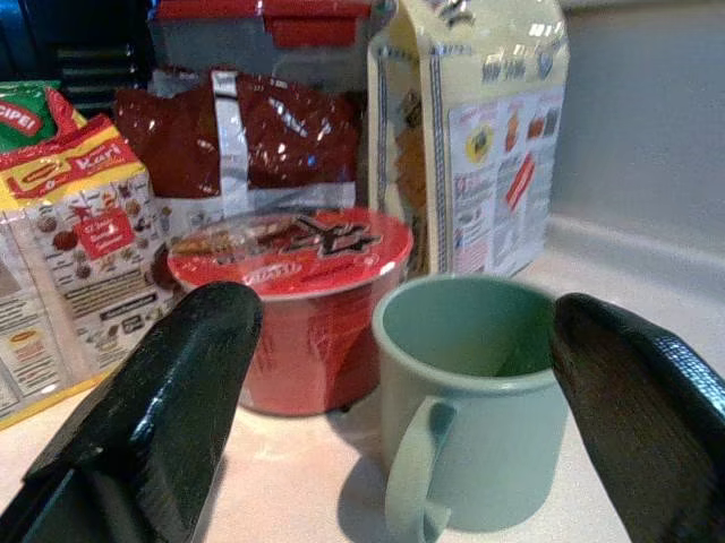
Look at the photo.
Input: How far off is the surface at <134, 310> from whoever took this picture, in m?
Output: Depth: 0.277 meters.
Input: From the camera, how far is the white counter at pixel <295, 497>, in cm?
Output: Depth: 20.4 centimeters.
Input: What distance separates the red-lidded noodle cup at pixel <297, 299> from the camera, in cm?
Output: The depth is 20.7 centimeters.
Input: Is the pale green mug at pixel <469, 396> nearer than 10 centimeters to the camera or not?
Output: no
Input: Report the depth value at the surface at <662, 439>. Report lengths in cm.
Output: Roughly 6.5 centimeters.
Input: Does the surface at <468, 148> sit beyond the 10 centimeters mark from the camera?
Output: yes
